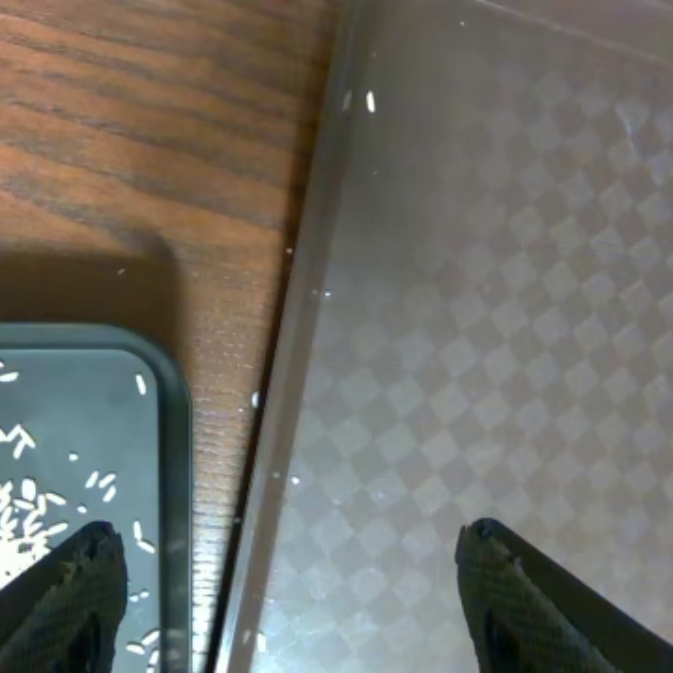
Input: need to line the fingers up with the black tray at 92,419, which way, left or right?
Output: Left.
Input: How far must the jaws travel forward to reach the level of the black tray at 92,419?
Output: 10 centimetres.
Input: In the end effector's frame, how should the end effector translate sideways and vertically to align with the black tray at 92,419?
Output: Left: 6 centimetres / down: 4 centimetres.
